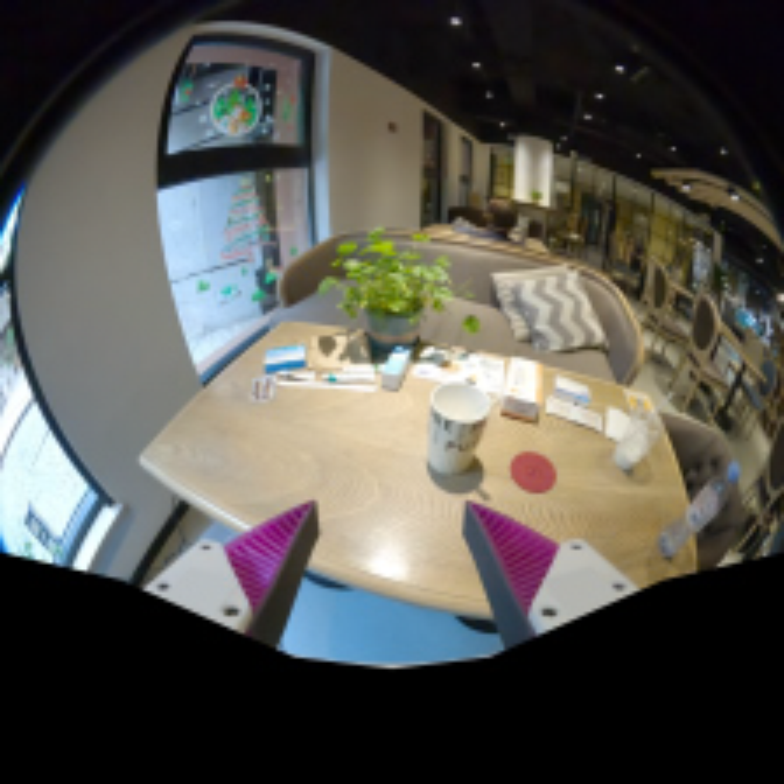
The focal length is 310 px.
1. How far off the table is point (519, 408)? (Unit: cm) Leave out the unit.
2
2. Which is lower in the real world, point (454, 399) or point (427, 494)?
point (427, 494)
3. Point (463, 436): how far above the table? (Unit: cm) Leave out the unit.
10
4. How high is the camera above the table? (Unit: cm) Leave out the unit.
41
